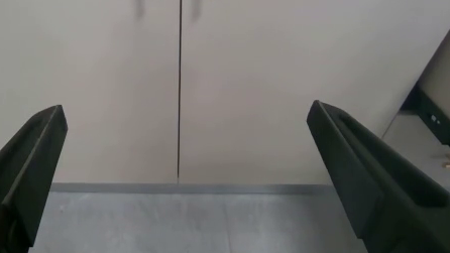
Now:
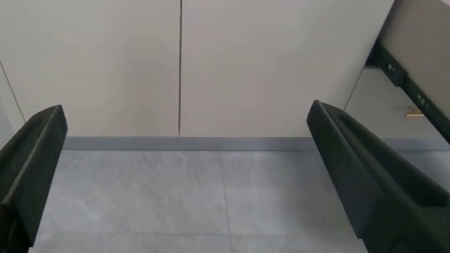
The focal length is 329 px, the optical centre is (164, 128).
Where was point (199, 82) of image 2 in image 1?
[201, 128]
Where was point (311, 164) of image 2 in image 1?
[328, 211]
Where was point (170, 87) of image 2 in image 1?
[167, 133]
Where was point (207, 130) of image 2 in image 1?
[210, 177]
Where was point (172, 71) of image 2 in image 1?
[169, 116]
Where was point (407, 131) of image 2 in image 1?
[440, 177]
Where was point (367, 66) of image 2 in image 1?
[403, 111]
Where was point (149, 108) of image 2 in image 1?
[143, 155]
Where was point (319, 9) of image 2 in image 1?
[349, 50]
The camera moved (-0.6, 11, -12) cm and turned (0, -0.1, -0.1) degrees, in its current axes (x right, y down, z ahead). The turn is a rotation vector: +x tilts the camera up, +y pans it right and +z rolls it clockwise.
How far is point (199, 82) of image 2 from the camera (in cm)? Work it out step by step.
Same point in image 1: (201, 128)
Lens distortion: small
Without the rotation = (201, 128) rotated by (0, 0.1, 0.1) degrees = (202, 128)
Shift in y = 128 - 82 = 46 px
Pixels from centre = 128 - 128 = 0 px
Depth = (focal length × move down - pixels from centre × move ahead) / shift = (329 × 11 - 0 × (-12)) / 46 = (3619 - 0) / 46 = 3619 / 46 = 78.7 cm
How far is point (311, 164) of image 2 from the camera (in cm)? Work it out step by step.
Same point in image 1: (328, 211)
Lens distortion: small
Without the rotation = (328, 211) rotated by (0, 0.1, 0.1) degrees = (329, 211)
Shift in y = 211 - 164 = 47 px
Pixels from centre = 211 - 128 = 83 px
Depth = (focal length × move down - pixels from centre × move ahead) / shift = (329 × 11 - 83 × (-12)) / 47 = (3619 - (-996)) / 47 = 4615 / 47 = 98.2 cm
